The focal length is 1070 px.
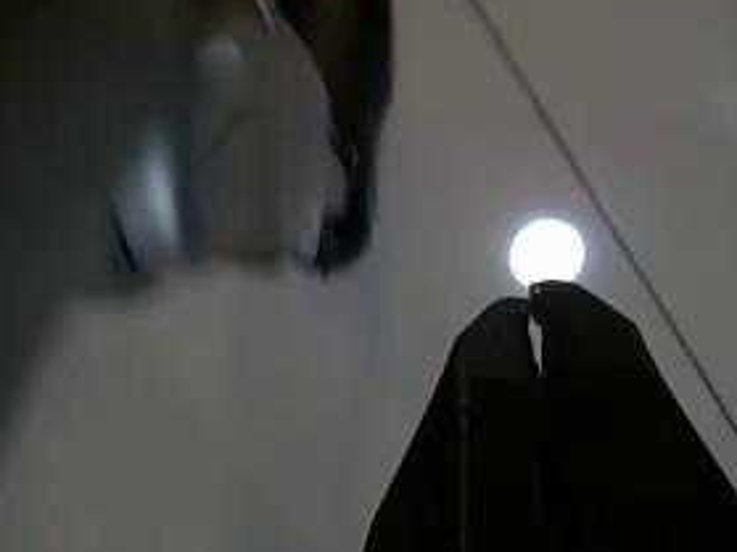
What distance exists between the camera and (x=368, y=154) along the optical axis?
2.080 ft

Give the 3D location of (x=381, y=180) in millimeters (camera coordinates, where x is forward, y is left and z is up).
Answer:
(642, -8, 57)

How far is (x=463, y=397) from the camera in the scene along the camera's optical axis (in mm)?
83

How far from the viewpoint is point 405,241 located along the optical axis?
654 mm

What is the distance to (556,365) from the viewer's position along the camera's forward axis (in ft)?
0.285

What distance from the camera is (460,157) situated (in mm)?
634

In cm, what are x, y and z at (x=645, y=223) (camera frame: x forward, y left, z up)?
(64.1, -16.8, 3.2)

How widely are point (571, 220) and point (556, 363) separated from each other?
56.7 cm

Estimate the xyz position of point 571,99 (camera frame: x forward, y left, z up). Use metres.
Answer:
(0.618, -0.120, 0.104)

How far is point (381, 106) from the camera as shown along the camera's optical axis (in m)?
0.618

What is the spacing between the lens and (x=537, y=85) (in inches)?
24.26

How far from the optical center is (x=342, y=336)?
0.677 meters

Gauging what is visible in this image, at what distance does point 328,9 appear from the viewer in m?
0.583
